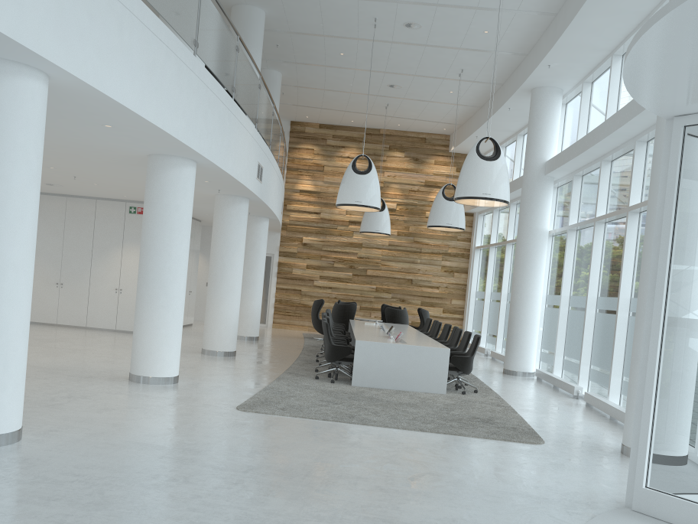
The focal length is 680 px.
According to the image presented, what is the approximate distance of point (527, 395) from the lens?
11.4 m

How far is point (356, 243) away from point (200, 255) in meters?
5.08

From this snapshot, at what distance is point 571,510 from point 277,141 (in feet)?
38.9

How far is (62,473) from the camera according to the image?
16.1 ft

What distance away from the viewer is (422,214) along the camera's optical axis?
22.0m

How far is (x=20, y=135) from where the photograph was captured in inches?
218

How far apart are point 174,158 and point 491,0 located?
6367mm

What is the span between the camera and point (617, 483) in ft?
20.0

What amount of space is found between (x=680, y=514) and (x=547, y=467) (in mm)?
1616

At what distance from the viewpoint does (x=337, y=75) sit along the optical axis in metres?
17.0

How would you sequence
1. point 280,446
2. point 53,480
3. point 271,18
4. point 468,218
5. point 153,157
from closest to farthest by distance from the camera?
1. point 53,480
2. point 280,446
3. point 153,157
4. point 271,18
5. point 468,218

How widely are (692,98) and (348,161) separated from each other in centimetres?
1750

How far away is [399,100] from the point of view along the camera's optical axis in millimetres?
18686

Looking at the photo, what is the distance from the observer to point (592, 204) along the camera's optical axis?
12.9 m

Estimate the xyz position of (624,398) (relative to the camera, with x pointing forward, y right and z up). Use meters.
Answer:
(10.22, 4.21, -2.08)

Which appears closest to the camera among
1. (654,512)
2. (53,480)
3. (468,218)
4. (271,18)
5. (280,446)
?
(53,480)

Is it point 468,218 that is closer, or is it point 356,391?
point 356,391

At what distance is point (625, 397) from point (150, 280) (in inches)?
284

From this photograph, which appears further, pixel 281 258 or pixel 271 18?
pixel 281 258

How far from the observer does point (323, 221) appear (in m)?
22.0

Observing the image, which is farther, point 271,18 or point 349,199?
point 271,18

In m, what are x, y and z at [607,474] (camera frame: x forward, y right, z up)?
(6.39, 2.48, -2.04)

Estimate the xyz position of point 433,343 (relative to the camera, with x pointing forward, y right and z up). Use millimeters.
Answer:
(11374, 1432, -1381)
